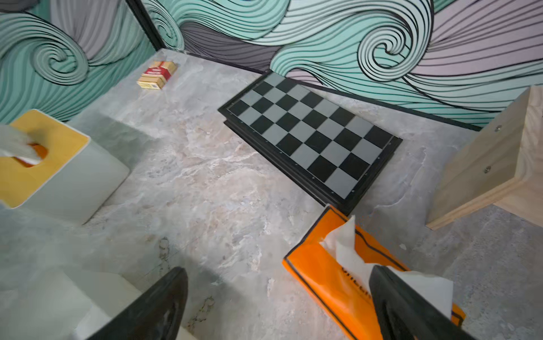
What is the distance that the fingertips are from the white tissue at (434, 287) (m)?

I'd put it at 0.156m.

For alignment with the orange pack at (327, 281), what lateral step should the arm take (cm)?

4.9cm to the right, approximately.

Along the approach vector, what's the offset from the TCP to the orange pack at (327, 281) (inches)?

Something like 2.4in.

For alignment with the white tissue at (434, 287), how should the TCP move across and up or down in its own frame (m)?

Move the gripper 0.134m to the right and 0.070m down.

